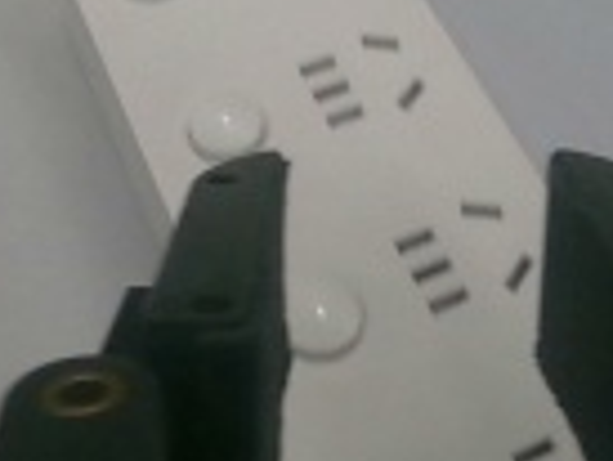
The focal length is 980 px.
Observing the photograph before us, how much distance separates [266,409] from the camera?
0.078 meters

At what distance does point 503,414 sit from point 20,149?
12.0 cm

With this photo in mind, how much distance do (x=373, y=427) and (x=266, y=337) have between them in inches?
3.42

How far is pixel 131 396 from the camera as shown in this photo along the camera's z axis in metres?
0.073

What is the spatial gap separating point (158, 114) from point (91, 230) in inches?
1.43

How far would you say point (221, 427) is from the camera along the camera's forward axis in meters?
0.076

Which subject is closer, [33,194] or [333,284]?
[333,284]

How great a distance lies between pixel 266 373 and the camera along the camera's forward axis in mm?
77

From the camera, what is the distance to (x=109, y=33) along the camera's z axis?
193 millimetres

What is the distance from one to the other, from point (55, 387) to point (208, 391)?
0.011 m

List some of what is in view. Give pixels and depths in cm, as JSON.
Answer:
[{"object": "strip", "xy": [261, 11], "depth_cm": 19.6}]

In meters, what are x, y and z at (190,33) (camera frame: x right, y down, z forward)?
(-0.023, -0.040, 0.193)

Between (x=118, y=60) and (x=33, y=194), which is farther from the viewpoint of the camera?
(x=33, y=194)

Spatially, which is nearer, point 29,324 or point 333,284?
point 333,284

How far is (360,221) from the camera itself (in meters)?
0.176

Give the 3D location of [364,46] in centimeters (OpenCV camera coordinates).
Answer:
(1.2, -3.7, 19.3)

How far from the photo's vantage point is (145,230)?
0.685ft

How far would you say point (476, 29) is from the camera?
0.784 feet
